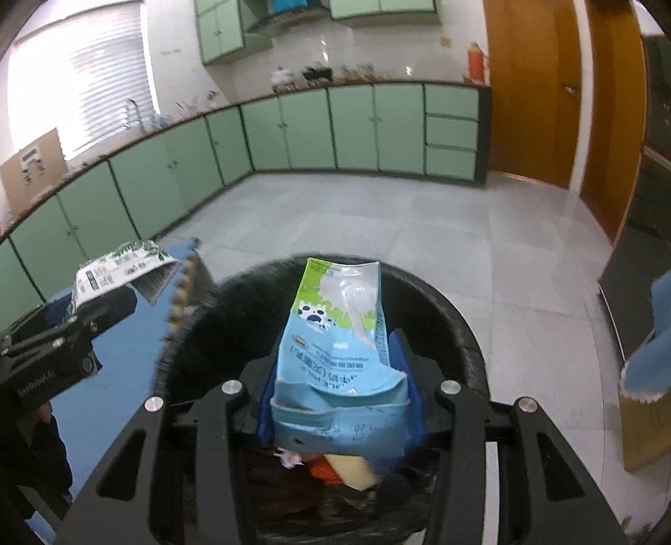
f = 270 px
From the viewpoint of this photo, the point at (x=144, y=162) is 139 centimetres away.
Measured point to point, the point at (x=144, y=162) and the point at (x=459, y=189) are 219 centimetres apart.
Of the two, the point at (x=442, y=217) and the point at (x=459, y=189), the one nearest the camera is the point at (x=442, y=217).
